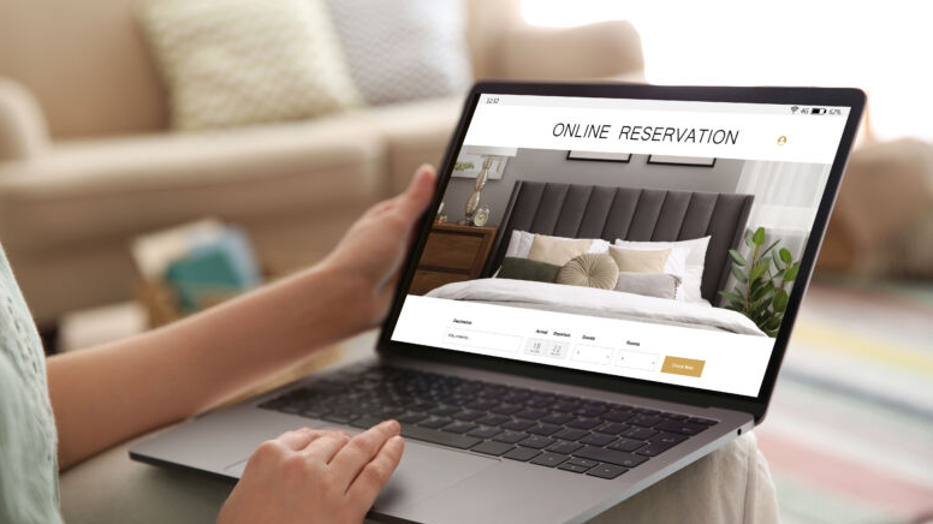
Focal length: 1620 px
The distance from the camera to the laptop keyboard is 0.955 meters.
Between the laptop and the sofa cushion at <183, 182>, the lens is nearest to the laptop.
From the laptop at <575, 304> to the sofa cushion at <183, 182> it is 1.617 meters.
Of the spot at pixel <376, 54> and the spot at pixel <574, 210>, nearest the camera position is the spot at pixel <574, 210>.
